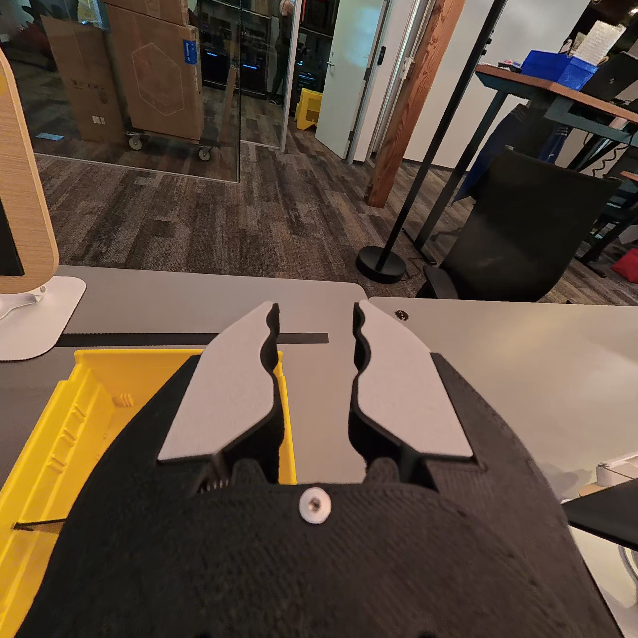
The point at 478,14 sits 3.34 meters from the camera.
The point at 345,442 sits 0.38 meters from the camera.
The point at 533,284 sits 1.07 meters from the camera.
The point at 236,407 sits 0.07 meters from the camera.
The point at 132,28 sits 1.91 meters from the camera.
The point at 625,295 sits 2.79 meters from the camera.
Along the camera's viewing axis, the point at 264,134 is 3.77 meters out.
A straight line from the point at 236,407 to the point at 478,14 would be 5.41 meters long.
